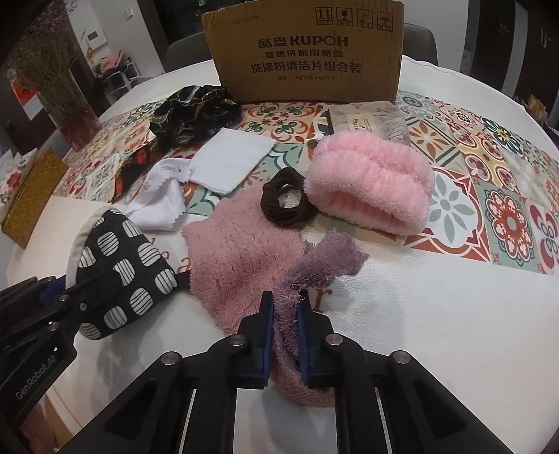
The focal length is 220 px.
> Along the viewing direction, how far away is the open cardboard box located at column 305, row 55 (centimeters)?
20.0cm
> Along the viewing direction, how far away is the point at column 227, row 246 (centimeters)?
13.9cm
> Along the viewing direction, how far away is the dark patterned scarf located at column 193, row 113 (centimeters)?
21.7cm
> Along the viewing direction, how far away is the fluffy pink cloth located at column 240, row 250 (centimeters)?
13.6cm
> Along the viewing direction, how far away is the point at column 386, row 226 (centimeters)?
13.7cm
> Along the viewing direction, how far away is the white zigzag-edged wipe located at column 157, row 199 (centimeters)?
18.8cm
